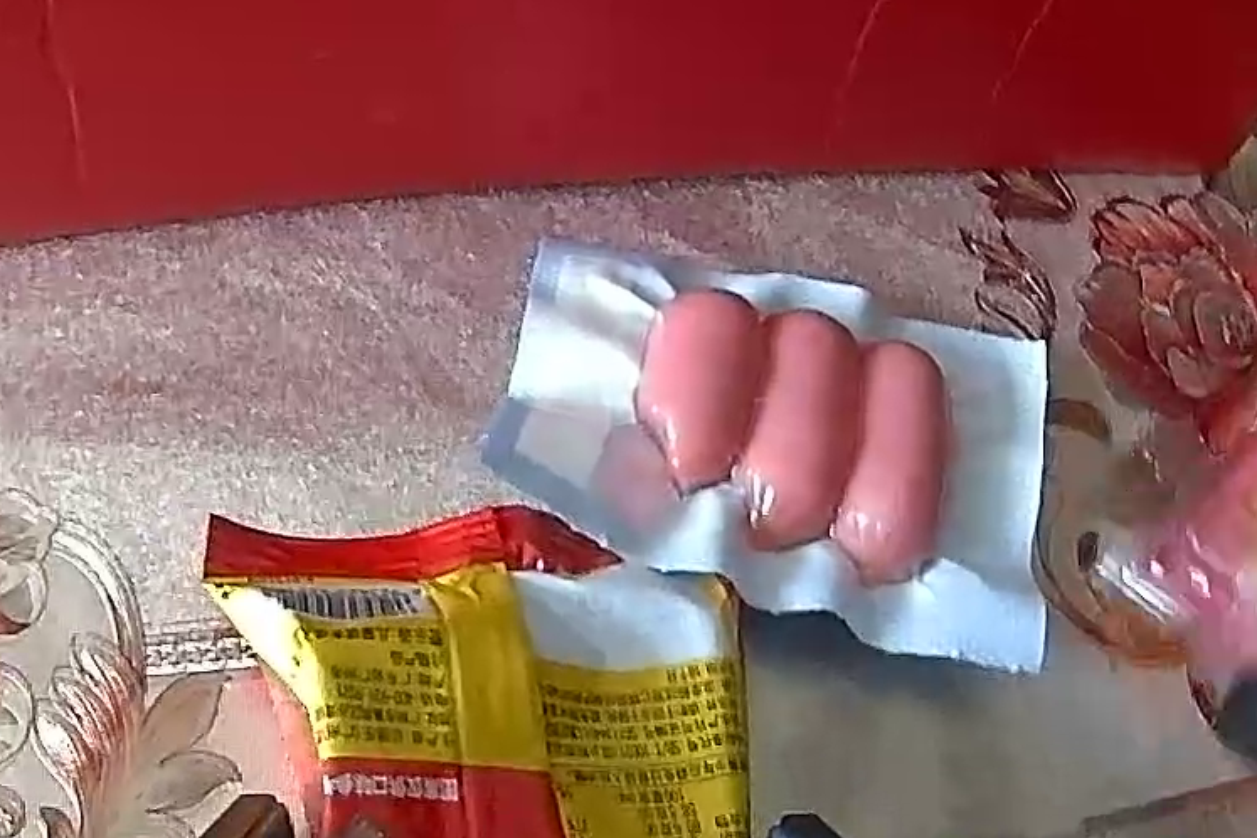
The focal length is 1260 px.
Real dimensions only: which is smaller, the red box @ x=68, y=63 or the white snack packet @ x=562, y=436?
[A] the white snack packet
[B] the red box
[A] the white snack packet
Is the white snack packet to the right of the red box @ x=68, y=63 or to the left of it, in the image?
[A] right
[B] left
[A] right
